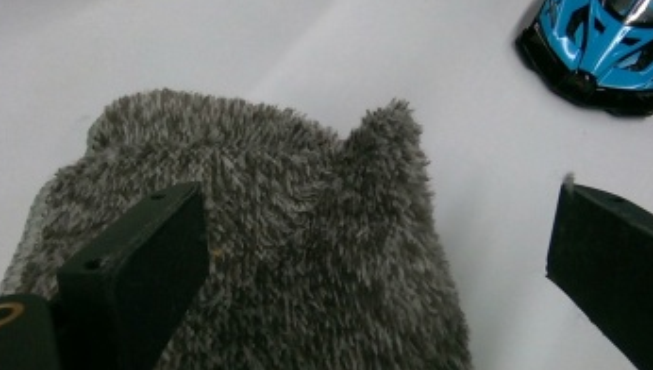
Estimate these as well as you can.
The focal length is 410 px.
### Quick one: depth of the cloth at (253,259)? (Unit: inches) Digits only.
4.8

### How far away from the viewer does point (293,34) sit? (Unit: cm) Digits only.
19.7

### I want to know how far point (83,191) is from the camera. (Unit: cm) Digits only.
12.7

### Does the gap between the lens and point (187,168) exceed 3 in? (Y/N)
Y

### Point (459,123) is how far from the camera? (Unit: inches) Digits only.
7.0

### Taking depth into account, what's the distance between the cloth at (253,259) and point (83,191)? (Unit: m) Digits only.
0.056

